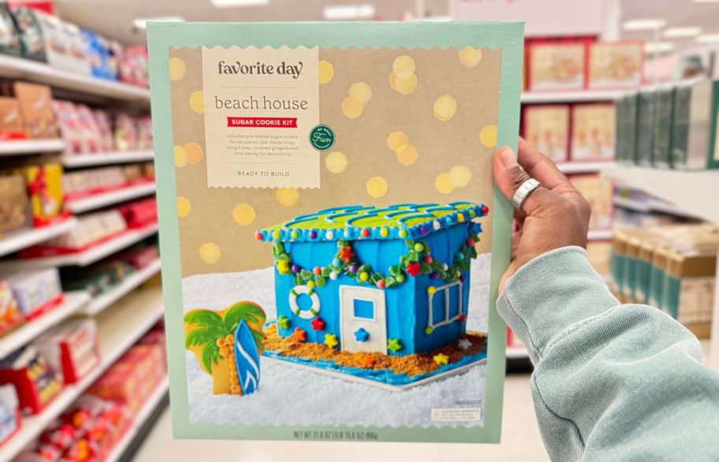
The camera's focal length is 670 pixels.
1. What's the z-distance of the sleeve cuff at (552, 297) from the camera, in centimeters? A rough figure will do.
Around 50 cm.
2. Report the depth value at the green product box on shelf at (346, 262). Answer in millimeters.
562 mm or so.
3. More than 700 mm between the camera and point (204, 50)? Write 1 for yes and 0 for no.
0
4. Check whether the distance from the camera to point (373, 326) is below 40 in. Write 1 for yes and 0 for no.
1
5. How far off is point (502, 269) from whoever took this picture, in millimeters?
I'd say 557 mm.
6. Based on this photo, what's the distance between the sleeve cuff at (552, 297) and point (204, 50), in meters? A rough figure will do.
I get 0.33 m.
